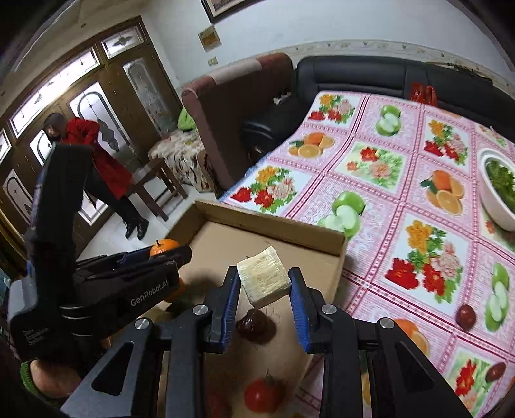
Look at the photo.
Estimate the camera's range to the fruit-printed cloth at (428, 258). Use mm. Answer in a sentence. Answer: In camera coordinates, the fruit-printed cloth at (428, 258) has a depth of 160 mm.
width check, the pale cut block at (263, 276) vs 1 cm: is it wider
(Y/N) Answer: Y
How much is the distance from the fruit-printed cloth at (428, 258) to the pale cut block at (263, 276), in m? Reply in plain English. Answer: Straight-line distance, the fruit-printed cloth at (428, 258) to the pale cut block at (263, 276): 0.189 m.
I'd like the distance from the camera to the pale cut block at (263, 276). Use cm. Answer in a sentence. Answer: Along the camera's viewing axis, the pale cut block at (263, 276) is 11.4 cm out.
